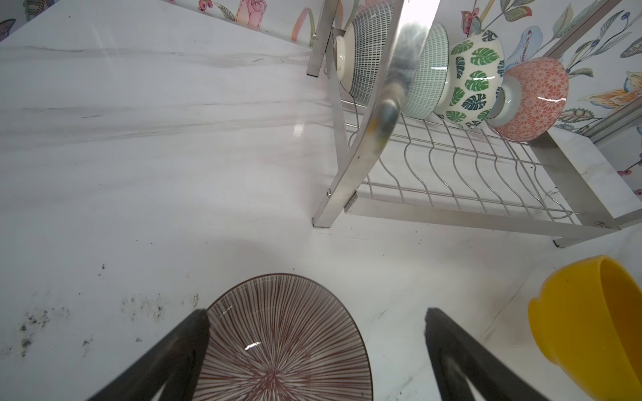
hand lateral shift for the pinkish-brown ribbed bowl at 284,347	2.4cm to the left
the pale mint bowl at 429,76 vs the green-leaf bowl at 475,76 gripper proximity	the pale mint bowl
the orange-outside bowl at 535,100 distance along gripper axis	27.5cm
the orange-outside bowl at 535,100 left or right of hand	right
horizontal and vertical TCP correction for the dark navy bowl at 368,52	6.1cm to the right, 10.8cm up
